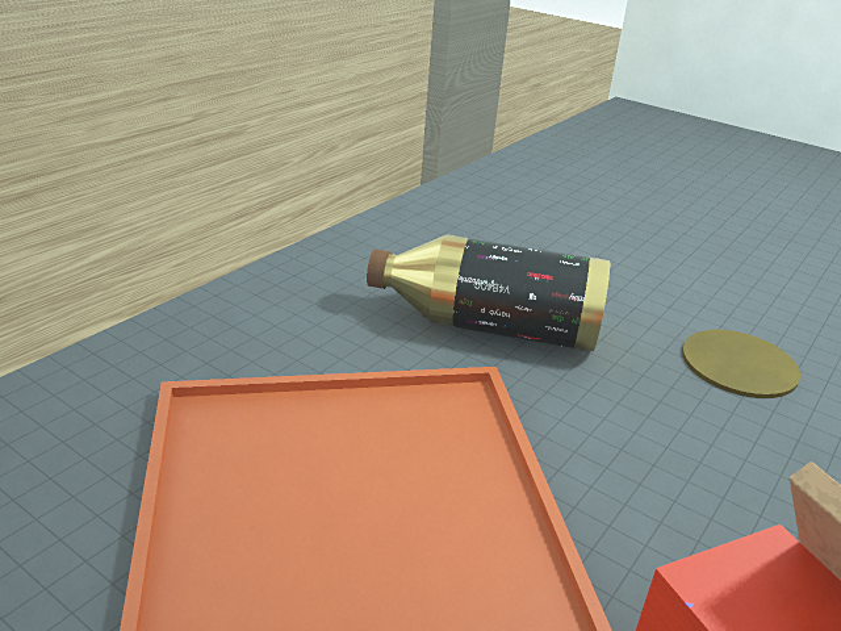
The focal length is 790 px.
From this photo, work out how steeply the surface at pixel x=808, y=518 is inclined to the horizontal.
roughly 60°
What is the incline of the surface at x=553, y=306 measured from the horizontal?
roughly 72°
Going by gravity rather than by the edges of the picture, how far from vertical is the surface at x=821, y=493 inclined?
roughly 60°
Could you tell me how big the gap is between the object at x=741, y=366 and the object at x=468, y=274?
roughly 7 cm
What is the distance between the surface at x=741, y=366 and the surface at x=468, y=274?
roughly 22 cm
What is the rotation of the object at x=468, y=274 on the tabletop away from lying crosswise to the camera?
roughly 12°
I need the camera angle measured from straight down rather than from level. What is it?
roughly 58°
